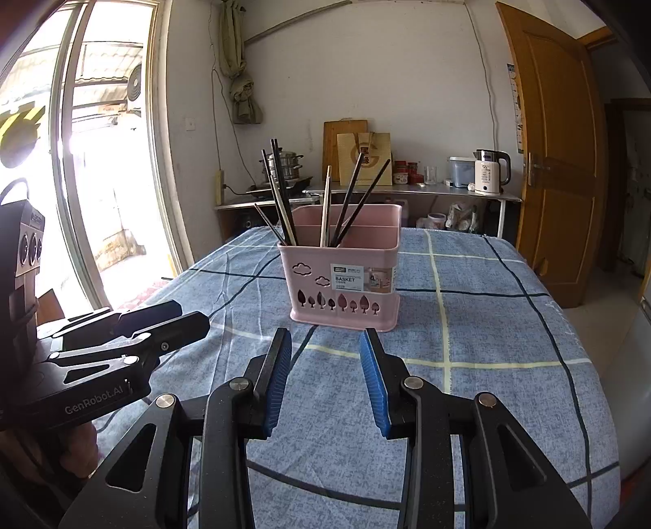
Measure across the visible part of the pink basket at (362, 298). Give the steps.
Real size ≈ 13.7 cm
Opposite edges: (283, 265), (396, 268)
Size in the image = √((396 − 283)² + (268 − 265)²) = 113 px
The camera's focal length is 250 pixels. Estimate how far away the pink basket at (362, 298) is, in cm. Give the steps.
Distance from the camera = focal length × real size ÷ size in the image = 250 × 13.7 ÷ 113 = 30.3 cm
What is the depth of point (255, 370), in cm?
9.0
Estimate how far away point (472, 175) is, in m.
1.182
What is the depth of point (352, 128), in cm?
145.6
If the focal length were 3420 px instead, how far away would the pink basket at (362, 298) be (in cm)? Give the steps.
Distance from the camera = focal length × real size ÷ size in the image = 3420 × 13.7 ÷ 113 = 414.6 cm
